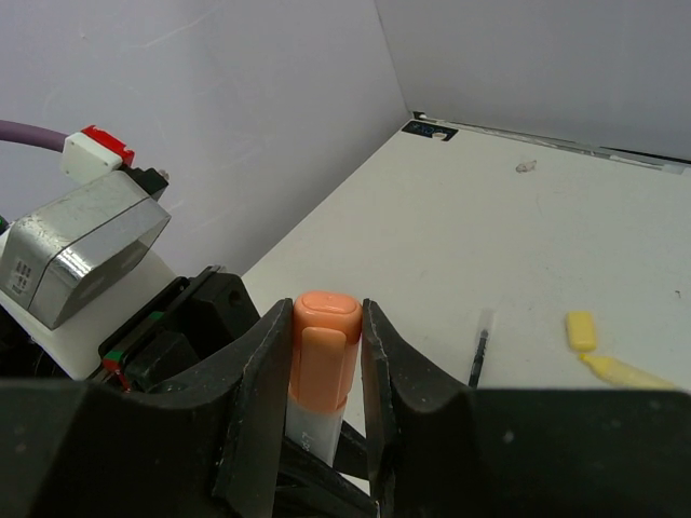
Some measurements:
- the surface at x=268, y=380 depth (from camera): 9.1 centimeters
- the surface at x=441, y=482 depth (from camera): 4.5 centimeters
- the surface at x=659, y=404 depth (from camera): 3.4 centimeters
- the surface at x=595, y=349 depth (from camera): 41.4 centimeters
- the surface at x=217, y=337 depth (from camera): 18.0 centimeters
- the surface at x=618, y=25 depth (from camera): 48.8 centimeters
